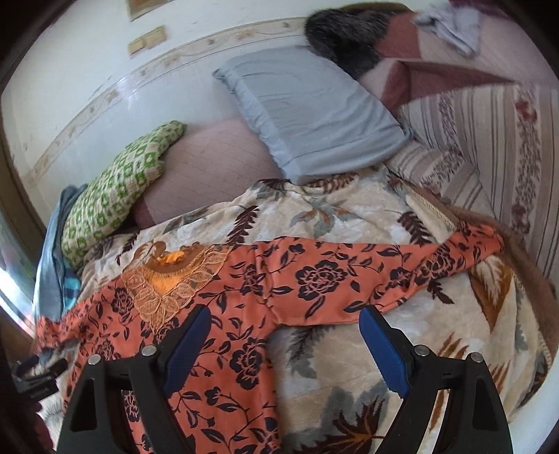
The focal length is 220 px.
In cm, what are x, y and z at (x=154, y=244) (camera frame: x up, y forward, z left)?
(0.2, 48.0, 33.1)

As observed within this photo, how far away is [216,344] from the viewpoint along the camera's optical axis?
10.26 inches

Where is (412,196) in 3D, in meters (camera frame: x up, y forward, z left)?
(0.102, 0.378, -0.267)

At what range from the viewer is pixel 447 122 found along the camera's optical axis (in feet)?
1.150

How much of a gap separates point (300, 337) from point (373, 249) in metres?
0.177

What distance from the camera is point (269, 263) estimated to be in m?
0.333

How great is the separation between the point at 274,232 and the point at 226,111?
606 millimetres

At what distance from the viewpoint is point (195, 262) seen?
388mm

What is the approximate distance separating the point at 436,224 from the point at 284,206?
12.55 inches

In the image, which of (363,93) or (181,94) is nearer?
(363,93)

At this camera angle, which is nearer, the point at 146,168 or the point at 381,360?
the point at 381,360

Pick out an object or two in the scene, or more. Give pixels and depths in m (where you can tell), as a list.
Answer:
- striped sheet [506, 156]
- grey pillow [314, 112]: 0.429 m
- blouse [244, 296]: 0.305 m

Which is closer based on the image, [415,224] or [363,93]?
[415,224]

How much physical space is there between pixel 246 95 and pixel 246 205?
0.305 metres

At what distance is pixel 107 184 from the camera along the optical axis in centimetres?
44.2

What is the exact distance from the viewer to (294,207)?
454 mm

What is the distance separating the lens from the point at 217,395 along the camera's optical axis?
0.653ft

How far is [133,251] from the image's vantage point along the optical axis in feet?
1.620
